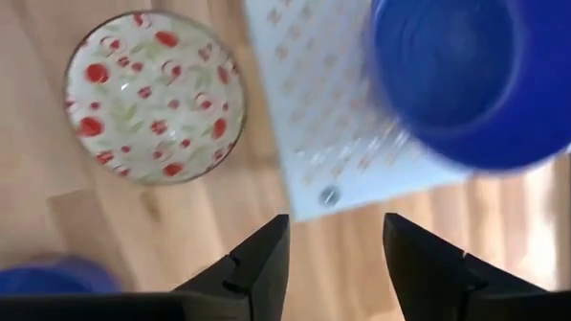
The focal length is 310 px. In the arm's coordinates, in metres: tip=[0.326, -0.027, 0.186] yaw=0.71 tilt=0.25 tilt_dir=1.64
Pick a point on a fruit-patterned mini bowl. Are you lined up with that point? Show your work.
Fruit-patterned mini bowl: at (155, 99)
Spot straight below the gripper: (314, 189)
Error right in the picture ≈ -0.119 m
Error up in the picture ≈ 0.058 m
Picture right, in the arm's axes = (cos(yaw), sin(yaw)) = (cos(0.71), sin(0.71)) = (0.758, 0.652)
Picture up, in the arm's axes = (-sin(yaw), cos(yaw)) = (-0.652, 0.758)
Move = error right · picture right + error up · picture up = -0.119 · (0.758, 0.652) + 0.058 · (-0.652, 0.758) = (-0.128, -0.034) m
Target = tip + move = (0.326, -0.027) + (-0.128, -0.034) = (0.198, -0.061) m
Length of the move = √((-0.128)² + (-0.034)²) = 0.132 m
Lined up (within 0.02 m)? 0.132 ≥ 0.02, so no
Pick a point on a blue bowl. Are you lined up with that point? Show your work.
Blue bowl: at (493, 66)
Spot straight below the gripper: (314, 189)
Error right in the picture ≈ 0.100 m
Error up in the picture ≈ 0.067 m
Picture right, in the arm's axes = (cos(yaw), sin(yaw)) = (cos(0.71), sin(0.71)) = (0.758, 0.652)
Picture up, in the arm's axes = (-sin(yaw), cos(yaw)) = (-0.652, 0.758)
Move = error right · picture right + error up · picture up = 0.100 · (0.758, 0.652) + 0.067 · (-0.652, 0.758) = (0.032, 0.116) m
Target = tip + move = (0.326, -0.027) + (0.032, 0.116) = (0.358, 0.089) m
Length of the move = √(0.032² + 0.116²) = 0.120 m
Lined up (within 0.02 m)? 0.120 ≥ 0.02, so no
